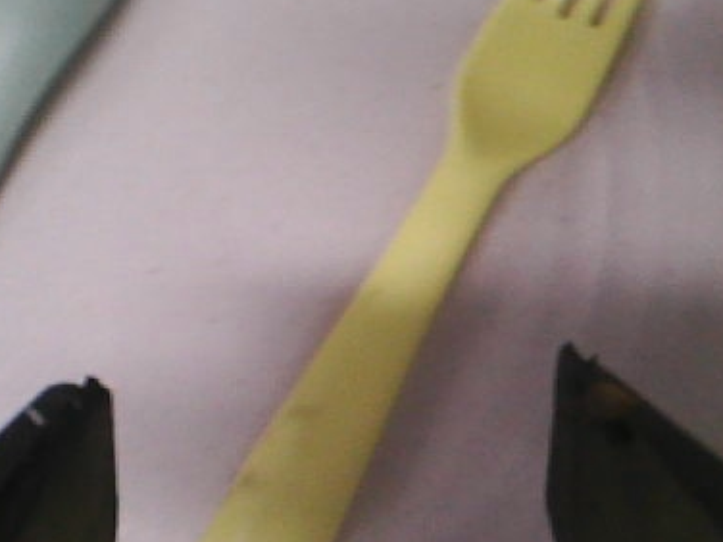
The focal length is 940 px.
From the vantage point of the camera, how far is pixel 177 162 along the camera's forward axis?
0.190 metres

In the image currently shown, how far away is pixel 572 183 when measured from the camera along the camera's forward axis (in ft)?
0.606

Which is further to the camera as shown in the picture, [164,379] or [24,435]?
[164,379]

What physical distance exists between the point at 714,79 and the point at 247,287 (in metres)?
0.097

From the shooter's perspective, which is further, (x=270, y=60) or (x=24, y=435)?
(x=270, y=60)

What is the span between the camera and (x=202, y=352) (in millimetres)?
187

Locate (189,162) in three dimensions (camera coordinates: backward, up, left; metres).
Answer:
(-0.190, 0.022, 0.035)

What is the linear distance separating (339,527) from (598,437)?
0.088 metres

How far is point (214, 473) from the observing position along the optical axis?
0.610ft

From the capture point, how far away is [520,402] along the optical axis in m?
0.180

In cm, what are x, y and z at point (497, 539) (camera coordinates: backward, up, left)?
(-17.6, -4.7, -2.4)

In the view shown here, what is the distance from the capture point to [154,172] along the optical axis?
0.624 ft

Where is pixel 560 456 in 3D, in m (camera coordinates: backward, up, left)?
(-0.116, -0.022, -0.023)

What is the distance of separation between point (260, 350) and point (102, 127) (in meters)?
0.057

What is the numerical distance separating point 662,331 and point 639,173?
30 mm

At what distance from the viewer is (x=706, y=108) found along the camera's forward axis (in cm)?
18.1

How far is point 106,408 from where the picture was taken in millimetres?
114

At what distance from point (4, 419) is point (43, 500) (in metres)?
0.104

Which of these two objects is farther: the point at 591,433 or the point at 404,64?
the point at 404,64

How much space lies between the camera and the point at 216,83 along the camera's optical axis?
19.1 centimetres

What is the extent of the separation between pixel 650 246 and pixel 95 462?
0.114m
